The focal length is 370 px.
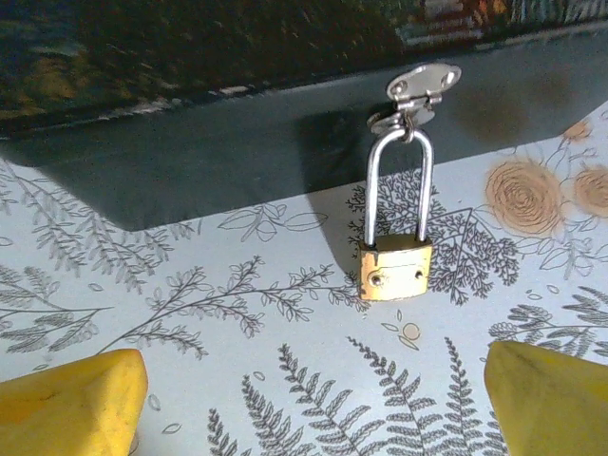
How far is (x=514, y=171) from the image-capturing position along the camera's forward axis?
0.19 m

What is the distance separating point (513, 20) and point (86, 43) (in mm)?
118

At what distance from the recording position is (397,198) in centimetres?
18.0

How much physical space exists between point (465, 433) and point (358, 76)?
146mm

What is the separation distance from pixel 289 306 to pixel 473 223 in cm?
9.7

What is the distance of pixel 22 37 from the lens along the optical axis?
9.3 centimetres

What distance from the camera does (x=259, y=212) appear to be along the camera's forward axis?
174 millimetres

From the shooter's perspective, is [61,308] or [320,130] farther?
[61,308]

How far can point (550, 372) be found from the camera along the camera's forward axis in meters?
0.07

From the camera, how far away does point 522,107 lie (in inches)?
5.73

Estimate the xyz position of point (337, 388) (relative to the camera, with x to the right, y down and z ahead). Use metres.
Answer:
(0.013, 0.067, 0.154)

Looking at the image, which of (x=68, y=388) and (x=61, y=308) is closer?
(x=68, y=388)

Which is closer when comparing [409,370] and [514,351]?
[514,351]

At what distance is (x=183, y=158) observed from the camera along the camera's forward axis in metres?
0.12

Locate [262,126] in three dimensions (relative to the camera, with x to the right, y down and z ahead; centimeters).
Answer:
(-1.3, -3.0, 11.0)

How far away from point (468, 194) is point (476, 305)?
55mm

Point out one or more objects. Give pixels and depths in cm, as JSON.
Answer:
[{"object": "silver clasp", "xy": [423, 84], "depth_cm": 10.7}]

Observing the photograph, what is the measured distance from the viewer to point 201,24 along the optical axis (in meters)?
0.10
